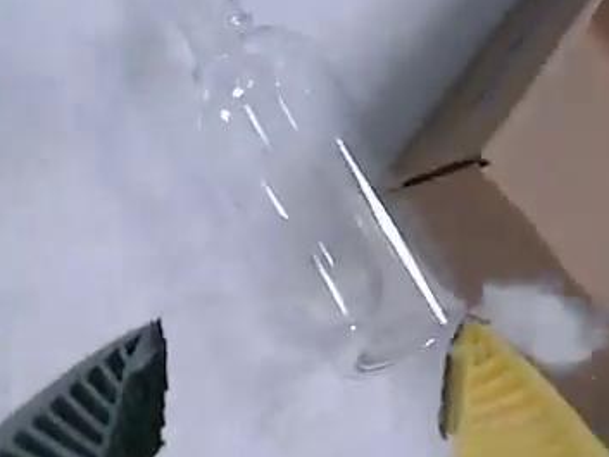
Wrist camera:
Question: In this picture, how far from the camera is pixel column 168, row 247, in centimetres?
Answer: The camera is 22.3 cm from pixel column 168, row 247.

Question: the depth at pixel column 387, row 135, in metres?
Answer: It's about 0.268 m away.

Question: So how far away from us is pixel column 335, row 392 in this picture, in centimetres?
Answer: 24.2 cm from the camera.

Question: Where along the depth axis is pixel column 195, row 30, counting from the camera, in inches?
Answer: That's 9.4 in.

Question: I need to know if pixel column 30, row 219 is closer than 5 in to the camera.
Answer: No.

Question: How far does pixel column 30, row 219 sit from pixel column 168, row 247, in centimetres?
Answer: I get 4.0 cm.

